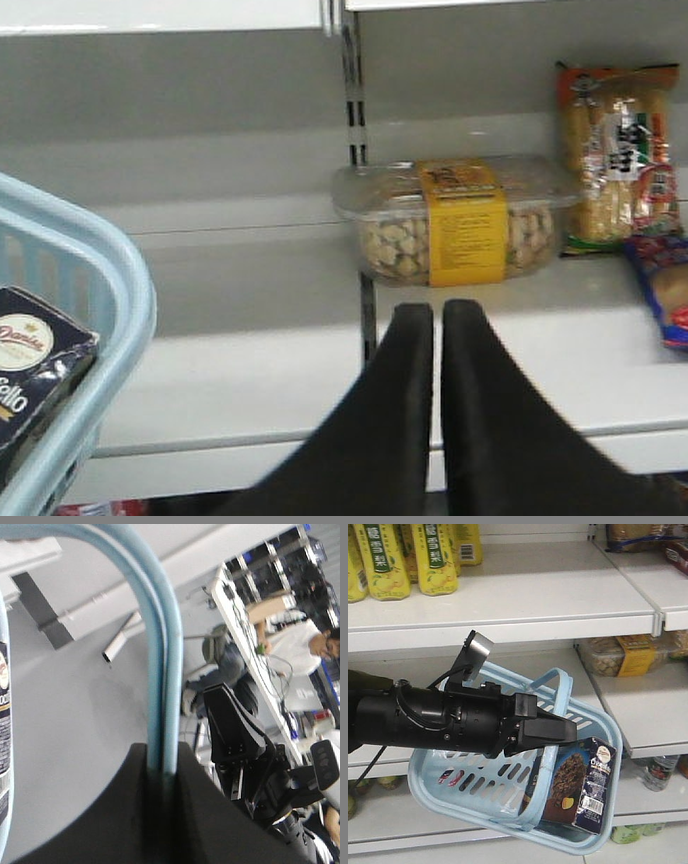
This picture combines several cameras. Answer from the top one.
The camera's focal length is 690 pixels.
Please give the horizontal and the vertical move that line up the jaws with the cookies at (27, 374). Lining up the fingers on the cookies at (27, 374) means moving them 14.6 centimetres to the left and 8.3 centimetres down.
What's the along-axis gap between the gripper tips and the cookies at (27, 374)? For the fingertips to be even with the cookies at (27, 374), the arm must advance 10.8 centimetres.
